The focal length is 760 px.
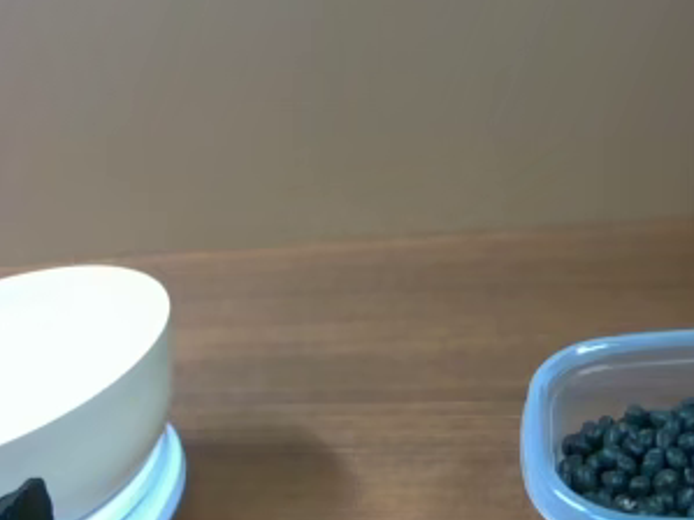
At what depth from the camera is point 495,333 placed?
481 millimetres

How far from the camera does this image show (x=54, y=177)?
0.68 meters

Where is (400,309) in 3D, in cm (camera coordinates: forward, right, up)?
(53.0, 3.9, -3.5)

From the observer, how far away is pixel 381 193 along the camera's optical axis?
0.63 m

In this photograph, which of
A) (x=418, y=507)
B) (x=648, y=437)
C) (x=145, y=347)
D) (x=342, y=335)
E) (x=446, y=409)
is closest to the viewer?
(x=648, y=437)

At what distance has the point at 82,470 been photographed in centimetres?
31.1

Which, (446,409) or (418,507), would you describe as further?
(446,409)

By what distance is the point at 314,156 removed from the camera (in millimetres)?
628

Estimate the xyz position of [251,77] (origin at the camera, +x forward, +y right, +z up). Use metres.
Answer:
(0.608, -0.073, 0.145)

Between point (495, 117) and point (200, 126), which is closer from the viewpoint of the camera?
point (495, 117)

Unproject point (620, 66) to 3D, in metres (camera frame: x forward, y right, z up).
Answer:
(0.545, 0.206, 0.145)

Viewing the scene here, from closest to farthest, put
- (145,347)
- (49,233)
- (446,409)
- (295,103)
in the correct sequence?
(145,347), (446,409), (295,103), (49,233)

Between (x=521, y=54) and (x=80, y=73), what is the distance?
1.170ft

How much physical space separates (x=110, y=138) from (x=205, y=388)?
0.907ft

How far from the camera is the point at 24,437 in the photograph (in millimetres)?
285

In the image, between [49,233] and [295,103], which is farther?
[49,233]

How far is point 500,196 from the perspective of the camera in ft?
2.00

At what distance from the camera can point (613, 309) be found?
1.579ft

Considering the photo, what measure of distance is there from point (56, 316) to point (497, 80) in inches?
13.85

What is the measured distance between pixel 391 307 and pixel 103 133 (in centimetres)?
30.0

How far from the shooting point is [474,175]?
1.990 ft

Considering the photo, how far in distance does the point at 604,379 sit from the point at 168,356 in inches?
7.65

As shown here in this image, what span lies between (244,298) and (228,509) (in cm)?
22.9
